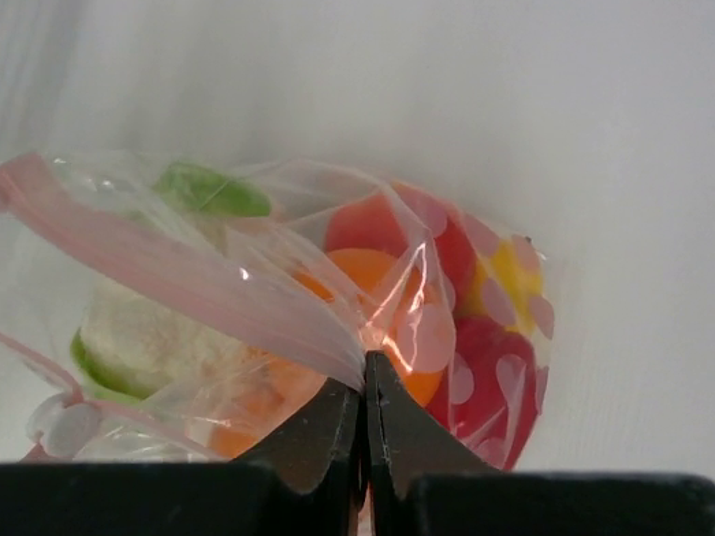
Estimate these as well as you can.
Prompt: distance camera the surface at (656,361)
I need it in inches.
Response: 14.8 inches

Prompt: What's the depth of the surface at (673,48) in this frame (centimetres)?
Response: 38.6 centimetres

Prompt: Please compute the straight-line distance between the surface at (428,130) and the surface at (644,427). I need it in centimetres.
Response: 26.2 centimetres

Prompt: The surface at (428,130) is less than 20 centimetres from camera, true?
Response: Nope

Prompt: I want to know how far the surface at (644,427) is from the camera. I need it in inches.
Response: 14.7 inches

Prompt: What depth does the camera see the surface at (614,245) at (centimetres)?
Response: 37.6 centimetres

